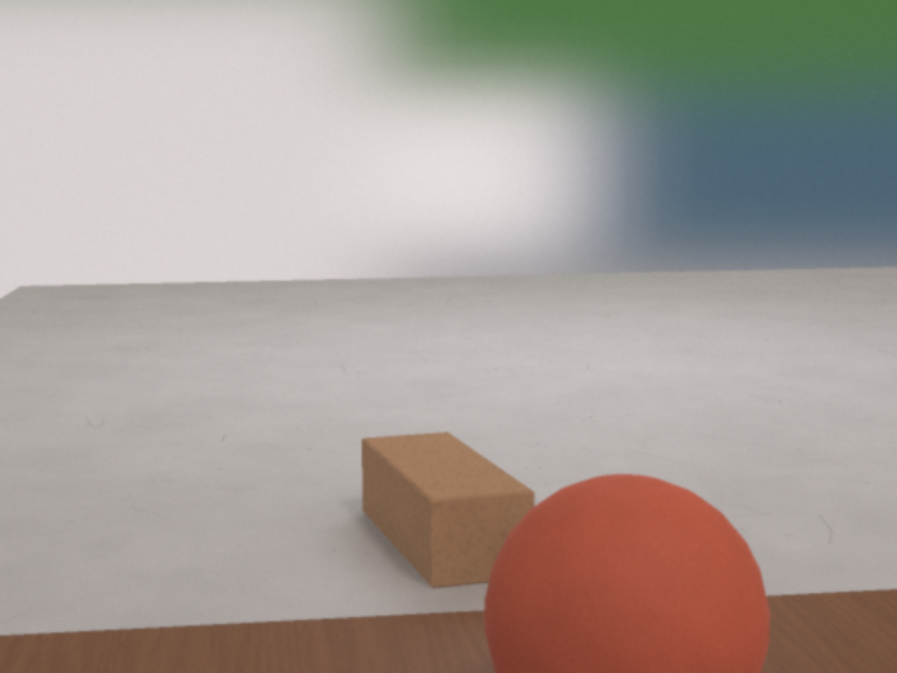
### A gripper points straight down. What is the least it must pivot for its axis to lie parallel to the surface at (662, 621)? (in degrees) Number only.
14

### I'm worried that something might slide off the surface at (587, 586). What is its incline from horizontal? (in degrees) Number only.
63

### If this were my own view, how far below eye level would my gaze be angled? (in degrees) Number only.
8

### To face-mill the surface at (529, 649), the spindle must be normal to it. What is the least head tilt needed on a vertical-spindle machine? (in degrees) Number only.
90

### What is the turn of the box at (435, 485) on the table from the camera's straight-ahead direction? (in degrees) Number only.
17

